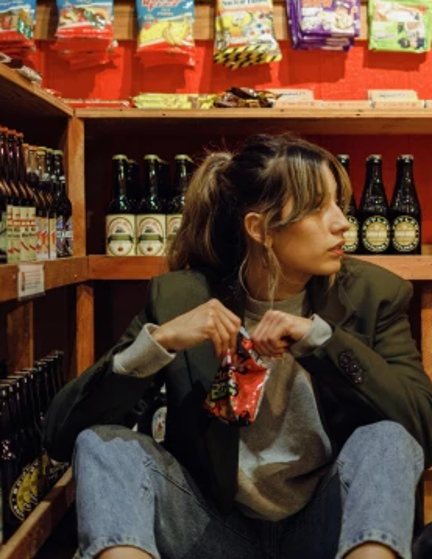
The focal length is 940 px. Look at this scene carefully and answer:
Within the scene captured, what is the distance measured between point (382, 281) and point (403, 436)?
41 centimetres

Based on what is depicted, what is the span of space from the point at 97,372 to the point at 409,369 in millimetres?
660

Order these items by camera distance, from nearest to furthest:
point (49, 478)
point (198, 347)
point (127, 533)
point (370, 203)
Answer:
point (127, 533) < point (198, 347) < point (49, 478) < point (370, 203)

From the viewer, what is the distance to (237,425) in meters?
1.91

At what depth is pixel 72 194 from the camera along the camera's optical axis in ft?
9.29

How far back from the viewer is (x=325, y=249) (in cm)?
198

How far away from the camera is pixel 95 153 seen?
3283 millimetres

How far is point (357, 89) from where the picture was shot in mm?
3171

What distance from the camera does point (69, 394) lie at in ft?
6.44

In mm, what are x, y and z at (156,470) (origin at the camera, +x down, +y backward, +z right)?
(395, -1959, -121)

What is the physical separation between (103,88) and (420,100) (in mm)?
1063

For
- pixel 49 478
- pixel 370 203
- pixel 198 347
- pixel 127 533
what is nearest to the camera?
pixel 127 533

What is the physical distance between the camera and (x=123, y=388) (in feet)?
6.27

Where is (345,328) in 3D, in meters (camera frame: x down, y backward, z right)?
(0.11, -2.04, 0.28)

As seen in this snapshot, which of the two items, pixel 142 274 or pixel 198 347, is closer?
pixel 198 347

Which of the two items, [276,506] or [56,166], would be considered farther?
[56,166]

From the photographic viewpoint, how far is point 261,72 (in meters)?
3.19

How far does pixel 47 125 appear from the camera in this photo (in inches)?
115

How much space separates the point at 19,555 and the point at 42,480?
1.37 feet

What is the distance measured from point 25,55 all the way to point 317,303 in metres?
1.54

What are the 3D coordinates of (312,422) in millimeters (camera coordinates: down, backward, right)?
(308, -2024, 209)

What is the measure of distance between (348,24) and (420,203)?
0.63 meters

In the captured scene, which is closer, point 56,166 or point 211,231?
point 211,231
